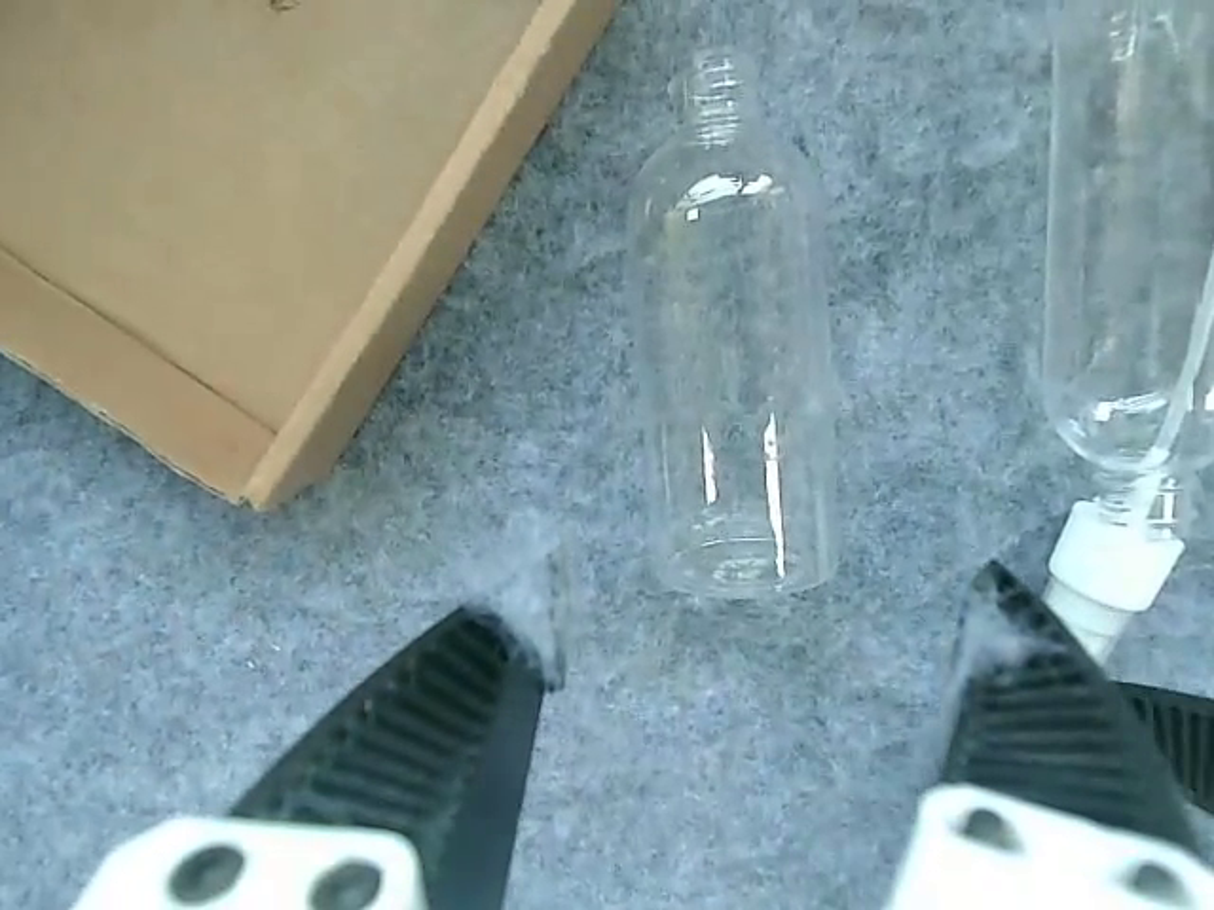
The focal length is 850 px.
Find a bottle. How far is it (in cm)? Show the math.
Location: (738, 380)
Edges: (711, 47), (752, 598)
Apparent span = √((752 − 711)² + (598 − 47)²) = 553 px
Real span ≈ 13.1 cm
Depth = focal length × real span ÷ apparent span = 850 × 13.1 ÷ 553 = 20.1 cm
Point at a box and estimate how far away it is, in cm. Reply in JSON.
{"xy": [422, 266], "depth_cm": 17.5}
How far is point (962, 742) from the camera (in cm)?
9.2
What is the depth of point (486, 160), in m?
0.169
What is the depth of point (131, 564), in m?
0.231
